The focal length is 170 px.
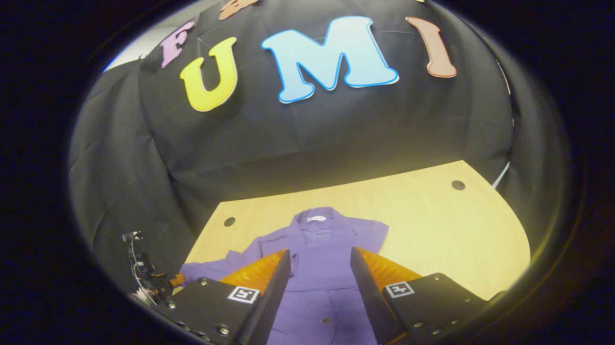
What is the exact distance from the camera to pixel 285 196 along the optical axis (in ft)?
2.15

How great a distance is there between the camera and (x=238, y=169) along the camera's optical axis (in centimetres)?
63.3

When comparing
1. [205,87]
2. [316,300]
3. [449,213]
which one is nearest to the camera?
[316,300]

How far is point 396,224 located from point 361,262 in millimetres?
358

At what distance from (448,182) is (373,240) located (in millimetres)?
408

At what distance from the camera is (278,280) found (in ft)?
0.30

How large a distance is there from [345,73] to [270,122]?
29.5cm

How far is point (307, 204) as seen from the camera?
22.68 inches

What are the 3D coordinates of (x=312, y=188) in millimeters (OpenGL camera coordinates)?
(21, -73, -652)

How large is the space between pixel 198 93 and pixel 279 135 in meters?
0.39

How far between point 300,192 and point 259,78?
503mm

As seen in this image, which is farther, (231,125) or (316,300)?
(231,125)

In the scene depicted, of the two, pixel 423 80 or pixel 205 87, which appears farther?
pixel 205 87

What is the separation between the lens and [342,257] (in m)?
0.32

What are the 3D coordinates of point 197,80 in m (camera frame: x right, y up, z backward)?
(-0.428, 0.405, -0.432)

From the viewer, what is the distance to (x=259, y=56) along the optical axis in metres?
0.39

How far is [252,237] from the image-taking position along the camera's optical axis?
486 millimetres

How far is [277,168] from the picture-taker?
2.011 feet

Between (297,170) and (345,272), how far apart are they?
0.43 meters

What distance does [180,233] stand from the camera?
71.3cm

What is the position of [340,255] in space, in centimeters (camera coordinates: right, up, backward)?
(7.4, -21.6, -33.2)

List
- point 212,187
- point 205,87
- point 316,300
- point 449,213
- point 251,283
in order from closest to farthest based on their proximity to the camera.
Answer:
point 251,283
point 316,300
point 449,213
point 205,87
point 212,187

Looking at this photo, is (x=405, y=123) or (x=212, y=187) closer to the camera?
(x=405, y=123)
